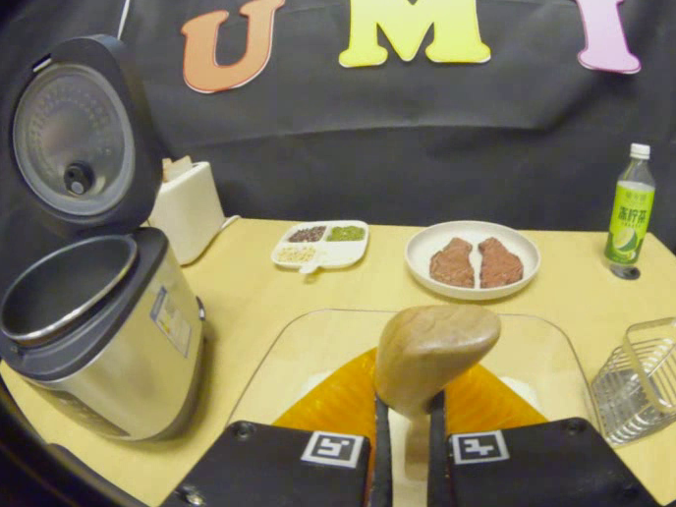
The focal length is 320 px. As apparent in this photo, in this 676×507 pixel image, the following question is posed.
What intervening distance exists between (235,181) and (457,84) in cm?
62.8

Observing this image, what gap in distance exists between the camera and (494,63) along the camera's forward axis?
0.53 m

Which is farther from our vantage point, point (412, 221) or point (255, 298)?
point (412, 221)

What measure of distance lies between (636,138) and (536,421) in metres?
0.85

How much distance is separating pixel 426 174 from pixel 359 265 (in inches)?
14.04

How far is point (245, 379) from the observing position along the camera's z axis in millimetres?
318

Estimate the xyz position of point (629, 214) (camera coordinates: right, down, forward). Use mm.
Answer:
(424, -55, 317)

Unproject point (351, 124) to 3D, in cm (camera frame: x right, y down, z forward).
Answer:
(2.1, -34.1, 68.9)

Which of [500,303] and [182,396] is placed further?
[500,303]

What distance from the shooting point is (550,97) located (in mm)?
515

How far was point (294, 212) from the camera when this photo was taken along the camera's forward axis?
834mm

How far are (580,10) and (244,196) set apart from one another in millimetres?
1041

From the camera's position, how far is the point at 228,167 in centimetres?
79.6

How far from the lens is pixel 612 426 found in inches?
6.00

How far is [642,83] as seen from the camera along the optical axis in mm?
373

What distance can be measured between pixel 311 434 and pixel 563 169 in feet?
2.66

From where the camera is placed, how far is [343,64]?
2.042ft

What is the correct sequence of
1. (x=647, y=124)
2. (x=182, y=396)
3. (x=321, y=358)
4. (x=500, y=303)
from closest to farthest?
(x=182, y=396) → (x=321, y=358) → (x=500, y=303) → (x=647, y=124)

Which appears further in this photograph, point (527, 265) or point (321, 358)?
point (527, 265)

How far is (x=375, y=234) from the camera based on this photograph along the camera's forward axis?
0.60m

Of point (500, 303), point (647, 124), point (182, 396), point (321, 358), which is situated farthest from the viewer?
point (647, 124)

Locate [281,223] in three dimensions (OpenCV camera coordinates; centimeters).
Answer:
(-12.8, -7.3, 70.3)

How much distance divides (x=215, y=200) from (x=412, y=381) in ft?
2.27
